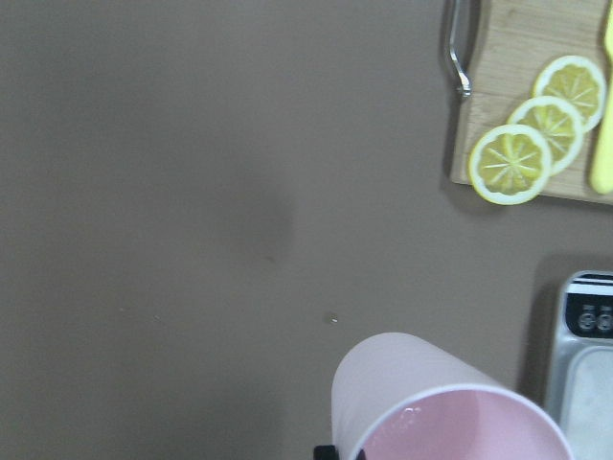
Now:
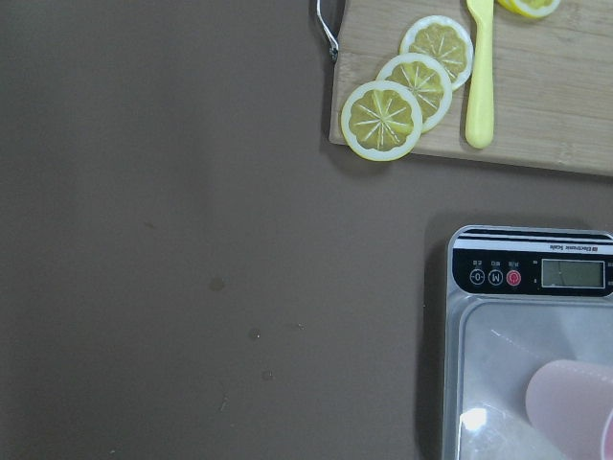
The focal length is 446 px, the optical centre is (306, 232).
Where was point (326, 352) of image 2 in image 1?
hidden
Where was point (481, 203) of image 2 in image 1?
[594, 245]
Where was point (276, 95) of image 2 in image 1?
[401, 130]
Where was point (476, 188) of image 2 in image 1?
[591, 230]
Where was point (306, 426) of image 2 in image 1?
hidden
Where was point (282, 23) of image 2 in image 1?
[411, 56]
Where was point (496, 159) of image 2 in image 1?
out of view
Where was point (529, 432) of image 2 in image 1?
out of view
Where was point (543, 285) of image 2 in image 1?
out of view
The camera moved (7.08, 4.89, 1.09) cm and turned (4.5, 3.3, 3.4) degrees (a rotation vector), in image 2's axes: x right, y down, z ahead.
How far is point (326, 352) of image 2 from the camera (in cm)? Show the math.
In image 1: hidden, so can't triangulate
Depth by eye ≈ 33.7 cm
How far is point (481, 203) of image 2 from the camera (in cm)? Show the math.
In image 1: (594, 245)
Lens distortion: small
Without the rotation = (594, 245) rotated by (-4.5, -3.3, -3.4) degrees = (561, 263)
Disparity in x = 561 − 481 = 80 px
Pixels from centre = 561 − 306 = 255 px
Depth = (focal length × move right − pixels from centre × move ahead) / disparity = (446 × 7.08 − 255 × 1.09) / 80 = (3157.68 − 277.95) / 80 = 2879.73 / 80 = 36.0 cm
